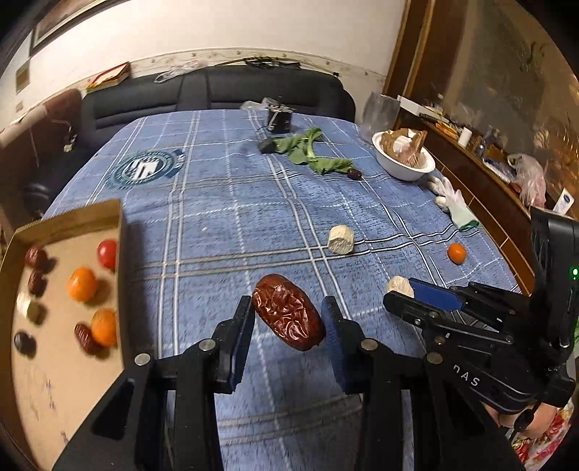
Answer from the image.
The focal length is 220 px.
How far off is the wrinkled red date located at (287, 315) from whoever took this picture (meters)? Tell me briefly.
I'd estimate 0.104m.
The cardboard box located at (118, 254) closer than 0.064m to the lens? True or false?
false
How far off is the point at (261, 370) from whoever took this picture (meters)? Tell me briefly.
Its depth is about 0.153m.
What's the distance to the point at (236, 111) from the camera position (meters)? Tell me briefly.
Approximately 0.547m.
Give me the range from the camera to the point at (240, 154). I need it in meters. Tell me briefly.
About 0.367m from the camera.
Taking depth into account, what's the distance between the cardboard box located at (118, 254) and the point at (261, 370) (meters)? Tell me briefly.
Straight line: 0.159m.
